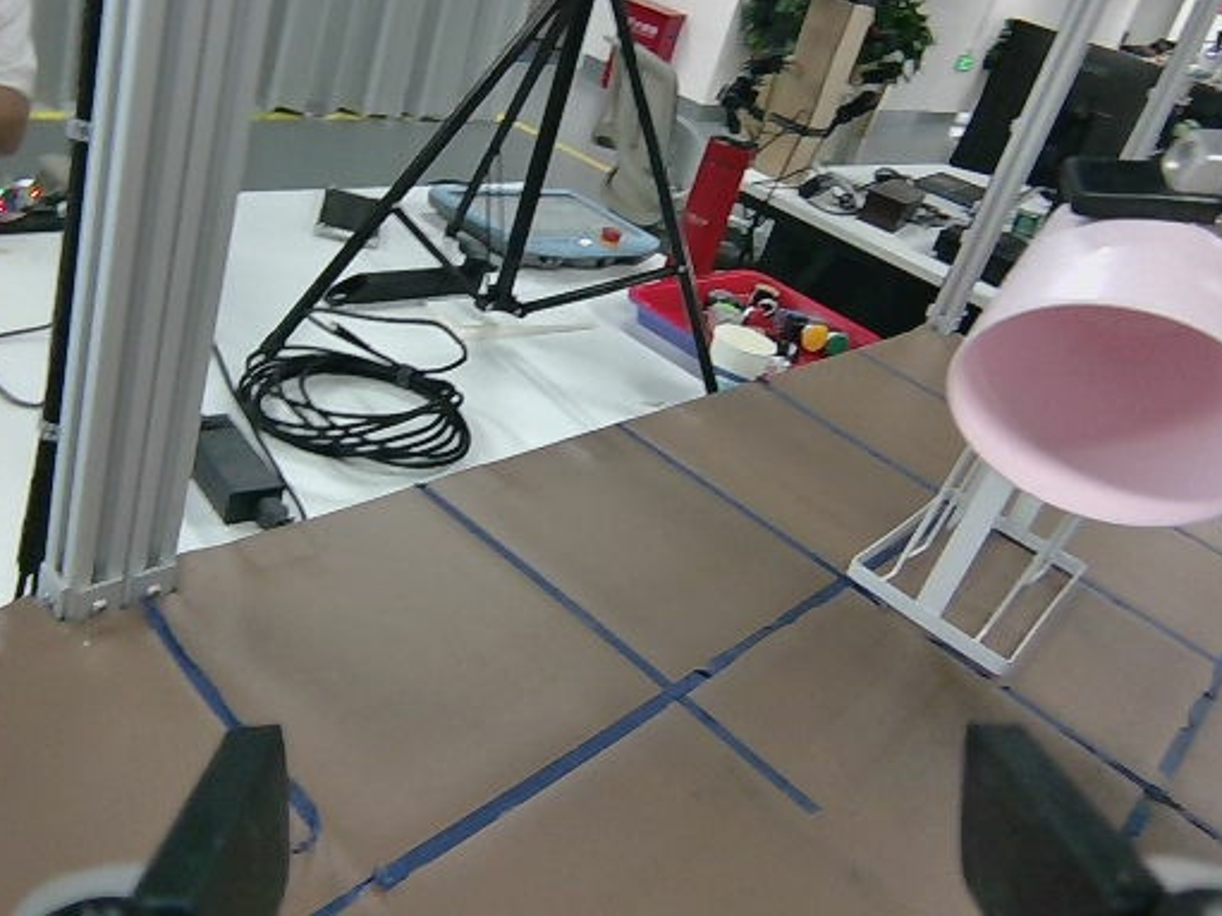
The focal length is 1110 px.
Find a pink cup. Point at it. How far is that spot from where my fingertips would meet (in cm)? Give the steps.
Where the fingertips would meet: at (634, 744), depth ~ 16.0 cm
Pink cup: at (1113, 379), depth ~ 39.3 cm
Ahead = object depth - fingertip depth = 39.3 - 16.0 = 23.3 cm
Right of the fingertips ~ 18.8 cm
Down from the fingertips ~ -4.6 cm
Distance = sqrt(ahead**2 + right**2 + down**2) = sqrt(23.3**2 + 18.8**2 + (-4.6)**2) = 30.3 cm
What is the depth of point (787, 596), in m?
0.82
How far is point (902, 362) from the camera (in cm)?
134.0
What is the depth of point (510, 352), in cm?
123.4
